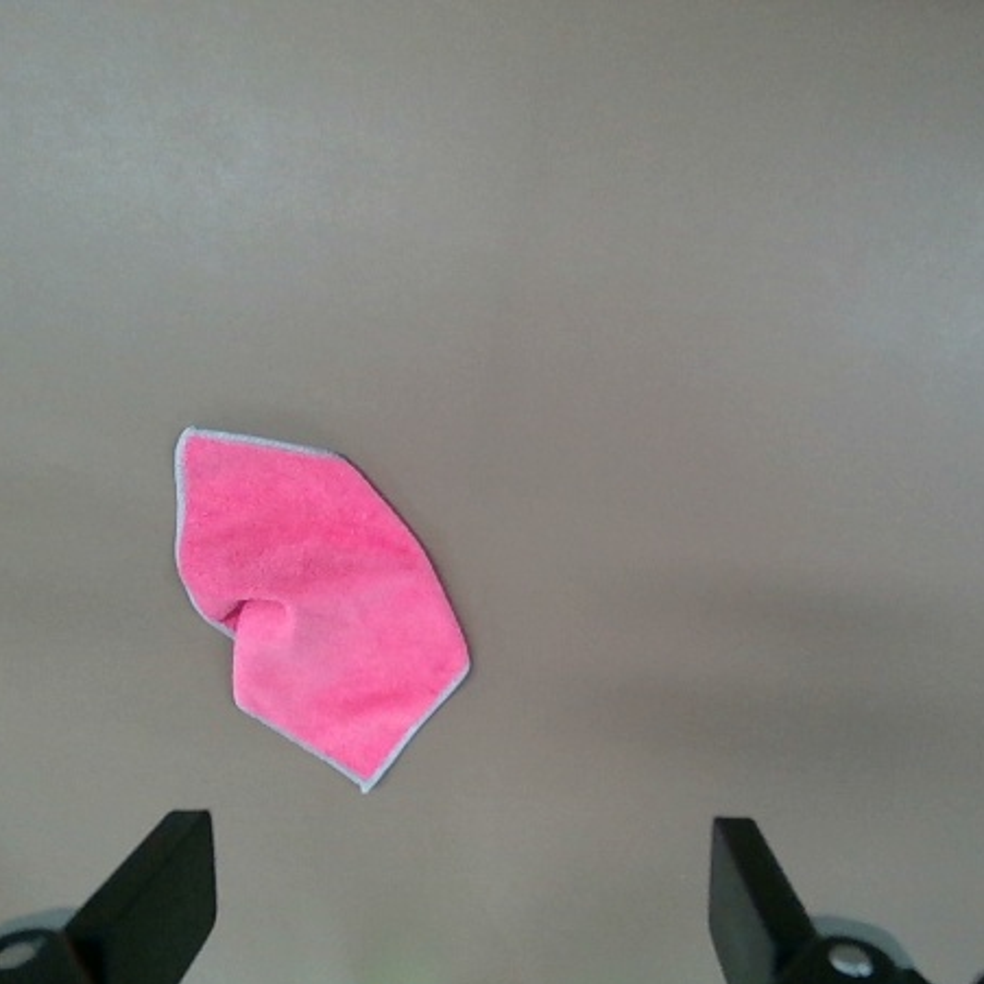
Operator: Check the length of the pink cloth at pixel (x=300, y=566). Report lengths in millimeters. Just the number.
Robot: 251
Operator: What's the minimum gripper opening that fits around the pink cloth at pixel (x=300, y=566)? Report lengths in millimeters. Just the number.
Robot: 150
